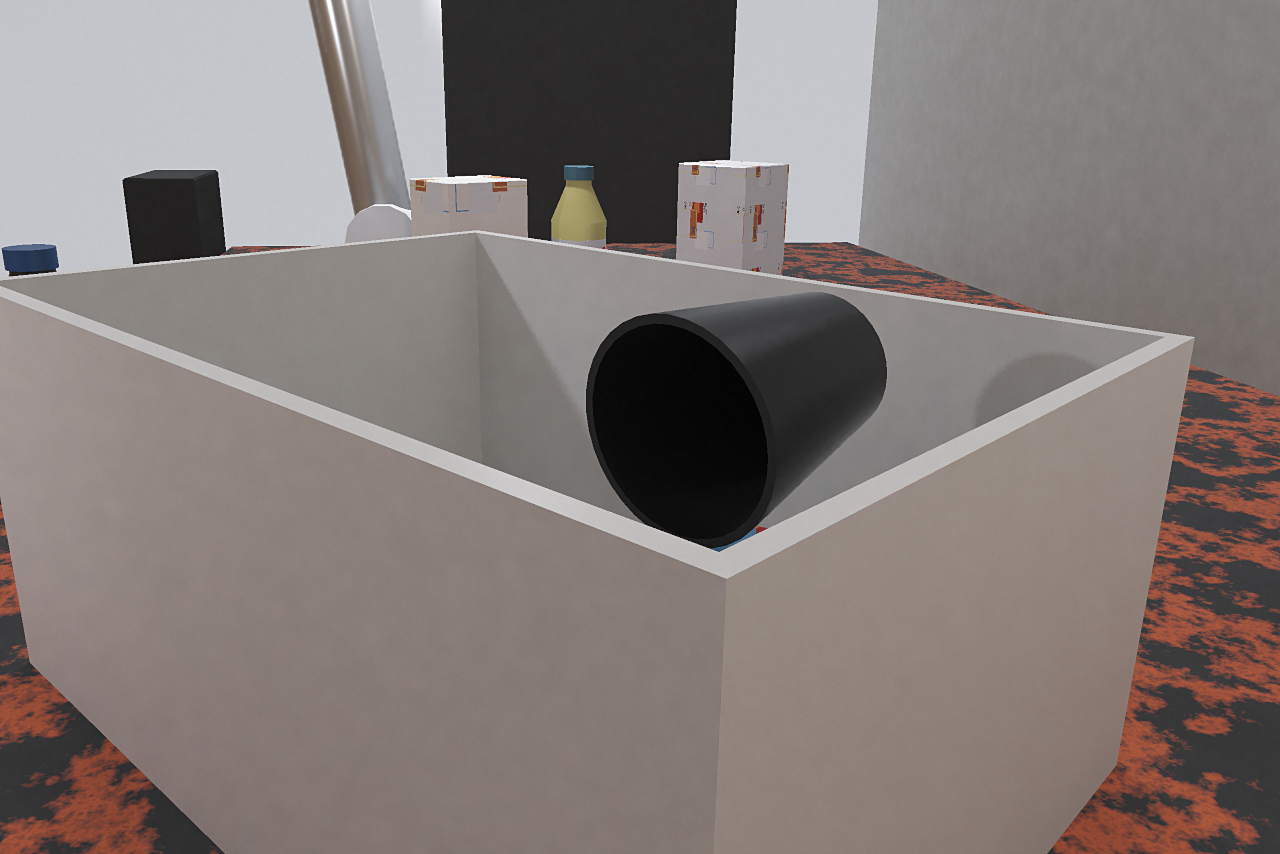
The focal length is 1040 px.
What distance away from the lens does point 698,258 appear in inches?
36.35

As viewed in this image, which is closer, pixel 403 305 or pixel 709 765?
pixel 709 765

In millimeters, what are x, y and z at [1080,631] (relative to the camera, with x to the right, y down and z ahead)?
(139, 64, 327)

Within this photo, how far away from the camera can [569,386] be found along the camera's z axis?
0.559m

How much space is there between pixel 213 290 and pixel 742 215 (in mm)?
510

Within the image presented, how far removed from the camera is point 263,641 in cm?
29.2

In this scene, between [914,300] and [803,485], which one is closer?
[914,300]

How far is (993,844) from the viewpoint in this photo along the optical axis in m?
0.307

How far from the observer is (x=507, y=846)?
9.04 inches

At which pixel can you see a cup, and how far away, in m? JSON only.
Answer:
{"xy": [707, 418], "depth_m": 0.359}

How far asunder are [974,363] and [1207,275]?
309.2 centimetres

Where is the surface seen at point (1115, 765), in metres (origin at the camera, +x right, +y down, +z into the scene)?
(0.185, 0.131, 0.403)

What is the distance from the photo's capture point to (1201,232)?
10.064ft

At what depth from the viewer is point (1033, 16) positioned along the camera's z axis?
151.99 inches

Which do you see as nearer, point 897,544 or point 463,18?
point 897,544

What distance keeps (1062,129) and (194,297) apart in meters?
3.801

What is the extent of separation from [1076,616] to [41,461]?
0.369 metres

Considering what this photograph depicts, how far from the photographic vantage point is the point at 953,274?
4532 millimetres
